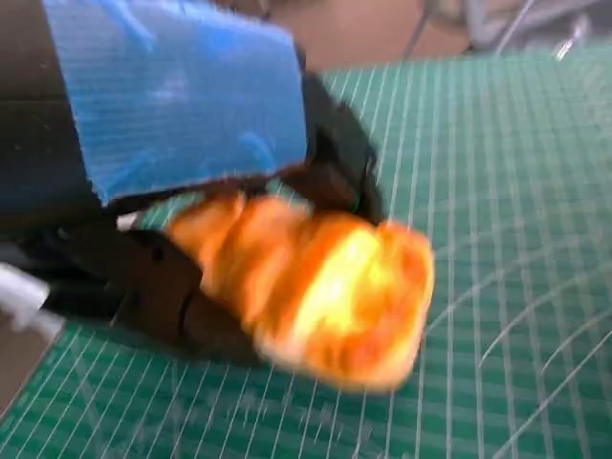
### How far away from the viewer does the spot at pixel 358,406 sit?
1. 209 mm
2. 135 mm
2. 135 mm

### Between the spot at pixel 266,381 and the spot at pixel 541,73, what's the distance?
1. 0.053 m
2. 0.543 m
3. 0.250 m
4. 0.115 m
3. 0.250 m

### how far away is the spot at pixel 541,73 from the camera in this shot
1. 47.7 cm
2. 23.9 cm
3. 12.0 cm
2. 23.9 cm

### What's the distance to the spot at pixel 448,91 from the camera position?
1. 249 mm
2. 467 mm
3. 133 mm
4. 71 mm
1. 249 mm

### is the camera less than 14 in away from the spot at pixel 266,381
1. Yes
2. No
1. Yes

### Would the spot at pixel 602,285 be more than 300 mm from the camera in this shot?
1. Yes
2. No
2. No

